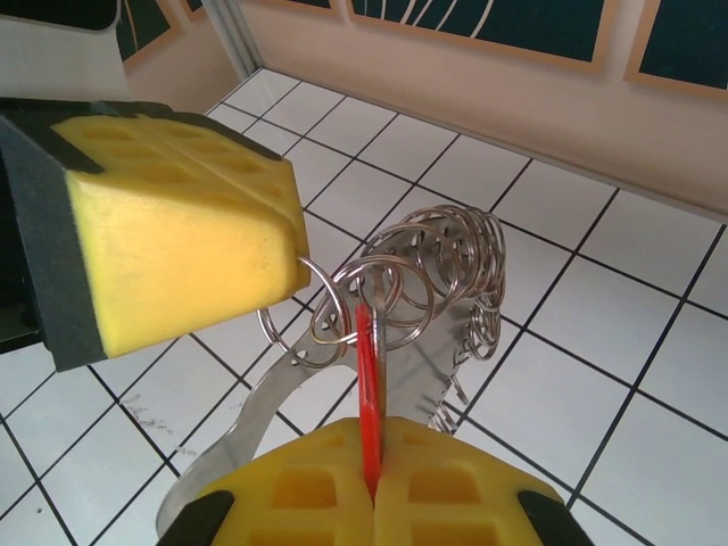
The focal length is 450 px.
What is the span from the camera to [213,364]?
47.2 cm

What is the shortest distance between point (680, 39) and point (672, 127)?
0.083m

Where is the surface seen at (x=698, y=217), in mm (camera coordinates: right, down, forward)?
(331, -59, 438)

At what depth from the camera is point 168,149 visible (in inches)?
3.87

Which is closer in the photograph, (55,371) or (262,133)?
(55,371)

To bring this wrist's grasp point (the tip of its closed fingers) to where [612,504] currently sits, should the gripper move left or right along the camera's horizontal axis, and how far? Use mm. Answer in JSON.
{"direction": "right", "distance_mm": 182}

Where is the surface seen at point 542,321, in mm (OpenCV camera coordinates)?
(166, 41, 418)

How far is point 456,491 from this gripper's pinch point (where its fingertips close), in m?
0.026

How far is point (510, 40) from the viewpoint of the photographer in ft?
1.523

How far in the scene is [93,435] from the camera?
458 millimetres

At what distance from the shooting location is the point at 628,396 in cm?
36.7

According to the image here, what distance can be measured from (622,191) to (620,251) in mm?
80

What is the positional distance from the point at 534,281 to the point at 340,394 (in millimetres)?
218

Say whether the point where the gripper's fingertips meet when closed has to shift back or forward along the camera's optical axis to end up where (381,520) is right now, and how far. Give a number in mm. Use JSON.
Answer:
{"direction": "back", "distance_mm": 36}

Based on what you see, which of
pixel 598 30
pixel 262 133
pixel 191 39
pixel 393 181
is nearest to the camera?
pixel 598 30

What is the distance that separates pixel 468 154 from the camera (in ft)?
1.818

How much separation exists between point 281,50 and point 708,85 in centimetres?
59.6

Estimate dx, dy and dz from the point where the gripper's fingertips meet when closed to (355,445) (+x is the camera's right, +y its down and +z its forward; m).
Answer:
(-0.003, -0.005, -0.015)

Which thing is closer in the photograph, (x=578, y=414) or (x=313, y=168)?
(x=578, y=414)

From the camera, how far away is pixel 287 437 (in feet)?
1.352

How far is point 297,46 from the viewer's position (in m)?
0.699

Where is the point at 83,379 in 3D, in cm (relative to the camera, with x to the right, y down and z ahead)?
(-31.4, 11.4, 49.9)

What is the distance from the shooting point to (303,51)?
0.700 m

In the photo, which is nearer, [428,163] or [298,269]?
[298,269]

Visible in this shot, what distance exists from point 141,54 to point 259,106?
7.45 inches

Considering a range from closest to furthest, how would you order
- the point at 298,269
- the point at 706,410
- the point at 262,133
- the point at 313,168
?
1. the point at 298,269
2. the point at 706,410
3. the point at 313,168
4. the point at 262,133

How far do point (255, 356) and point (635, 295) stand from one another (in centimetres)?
37.3
